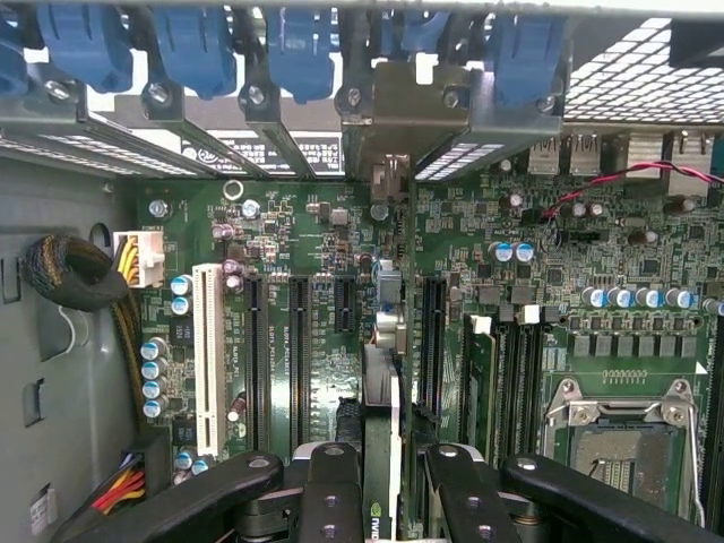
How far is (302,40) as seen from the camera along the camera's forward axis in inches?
3.15

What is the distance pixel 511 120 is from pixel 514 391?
0.502ft

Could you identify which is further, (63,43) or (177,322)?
(177,322)

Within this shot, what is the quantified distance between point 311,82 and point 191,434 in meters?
0.181

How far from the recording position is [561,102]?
0.312ft

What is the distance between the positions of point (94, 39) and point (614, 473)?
26.3 cm

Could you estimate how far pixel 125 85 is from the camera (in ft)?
0.288

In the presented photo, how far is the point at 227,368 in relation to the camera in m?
0.208

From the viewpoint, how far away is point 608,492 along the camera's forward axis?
8.7cm

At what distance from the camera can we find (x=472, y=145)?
0.111m

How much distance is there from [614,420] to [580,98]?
157mm

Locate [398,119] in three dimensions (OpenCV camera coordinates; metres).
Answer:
(0.008, -0.033, 0.094)

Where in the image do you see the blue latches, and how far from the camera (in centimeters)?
(300, 51), 8.1 centimeters

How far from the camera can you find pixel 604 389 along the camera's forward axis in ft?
0.705

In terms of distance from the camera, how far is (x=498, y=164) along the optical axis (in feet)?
0.635

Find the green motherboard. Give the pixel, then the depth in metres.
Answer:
(304,226), 0.204 metres

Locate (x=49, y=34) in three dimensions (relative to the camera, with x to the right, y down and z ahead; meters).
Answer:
(-0.056, -0.043, 0.079)

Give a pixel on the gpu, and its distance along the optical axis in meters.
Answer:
(382, 384), 0.141 meters

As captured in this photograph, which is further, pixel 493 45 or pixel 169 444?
pixel 169 444
